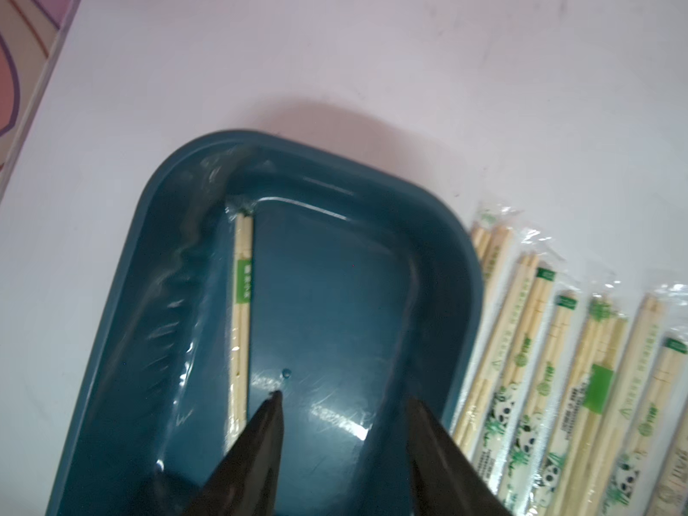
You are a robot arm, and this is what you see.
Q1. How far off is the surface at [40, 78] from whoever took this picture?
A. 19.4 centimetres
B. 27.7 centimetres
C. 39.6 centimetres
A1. A.

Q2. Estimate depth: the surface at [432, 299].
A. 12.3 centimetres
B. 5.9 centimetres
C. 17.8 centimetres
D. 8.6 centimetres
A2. C.

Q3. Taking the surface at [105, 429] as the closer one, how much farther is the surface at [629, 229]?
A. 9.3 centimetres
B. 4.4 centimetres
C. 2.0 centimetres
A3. B.

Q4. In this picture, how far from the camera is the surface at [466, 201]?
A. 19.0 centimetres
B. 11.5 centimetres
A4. A.

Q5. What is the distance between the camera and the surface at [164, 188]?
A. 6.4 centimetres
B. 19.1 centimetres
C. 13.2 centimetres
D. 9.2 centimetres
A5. C.

